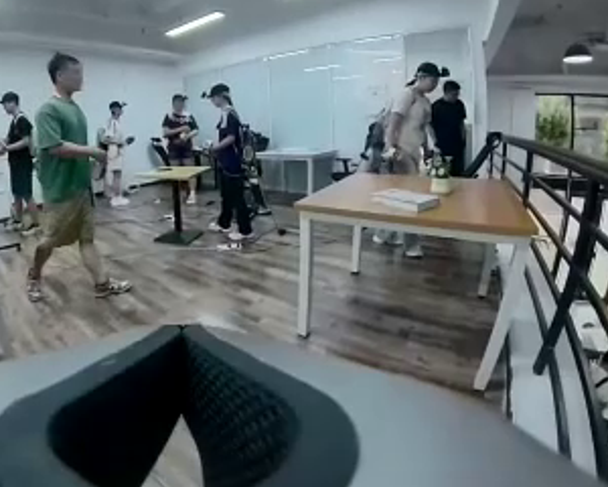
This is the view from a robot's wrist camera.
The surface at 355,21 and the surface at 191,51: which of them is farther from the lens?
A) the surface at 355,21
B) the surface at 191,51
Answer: B)
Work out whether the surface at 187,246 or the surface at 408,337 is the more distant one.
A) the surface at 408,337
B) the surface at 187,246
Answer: B)
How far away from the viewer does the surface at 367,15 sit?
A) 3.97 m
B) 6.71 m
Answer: A)
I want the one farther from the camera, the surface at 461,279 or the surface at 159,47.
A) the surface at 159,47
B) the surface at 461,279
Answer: A)
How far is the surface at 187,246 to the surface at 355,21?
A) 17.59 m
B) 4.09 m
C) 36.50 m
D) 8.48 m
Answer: B)
